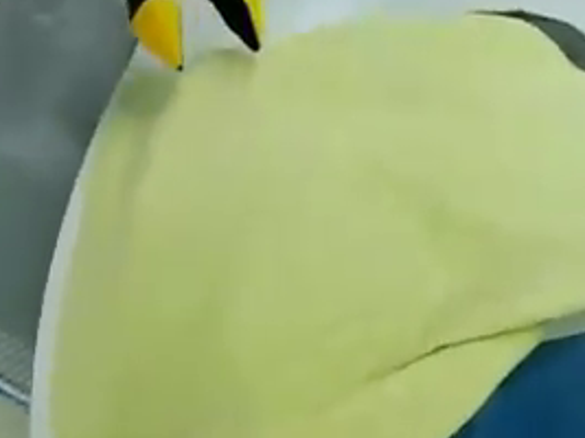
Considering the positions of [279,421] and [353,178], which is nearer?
[279,421]

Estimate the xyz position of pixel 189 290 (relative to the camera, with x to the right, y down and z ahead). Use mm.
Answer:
(-42, 26, 184)

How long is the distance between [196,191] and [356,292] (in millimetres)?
104

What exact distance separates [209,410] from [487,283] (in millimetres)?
113

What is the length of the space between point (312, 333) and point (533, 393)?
7.9 centimetres

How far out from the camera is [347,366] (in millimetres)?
148

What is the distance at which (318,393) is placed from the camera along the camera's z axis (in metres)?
0.142

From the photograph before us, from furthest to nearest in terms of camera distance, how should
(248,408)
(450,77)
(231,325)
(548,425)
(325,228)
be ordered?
1. (450,77)
2. (325,228)
3. (231,325)
4. (248,408)
5. (548,425)

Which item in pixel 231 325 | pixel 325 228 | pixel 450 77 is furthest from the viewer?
pixel 450 77

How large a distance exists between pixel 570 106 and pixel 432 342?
0.219 m

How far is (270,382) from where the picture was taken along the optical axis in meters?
0.147

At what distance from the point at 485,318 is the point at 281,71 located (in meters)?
0.240

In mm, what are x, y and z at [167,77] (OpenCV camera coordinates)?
(-107, -112, 352)

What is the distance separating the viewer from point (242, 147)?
0.255 metres

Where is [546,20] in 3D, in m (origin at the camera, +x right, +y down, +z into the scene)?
(0.194, -0.179, 0.329)

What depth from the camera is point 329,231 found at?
19.8cm

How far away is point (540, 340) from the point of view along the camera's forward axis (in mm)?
141

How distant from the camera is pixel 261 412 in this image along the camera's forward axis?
14.0cm

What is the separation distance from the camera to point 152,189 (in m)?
0.239

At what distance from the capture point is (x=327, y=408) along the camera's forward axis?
0.138 meters

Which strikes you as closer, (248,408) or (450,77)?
(248,408)

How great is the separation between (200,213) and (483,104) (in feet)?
0.601
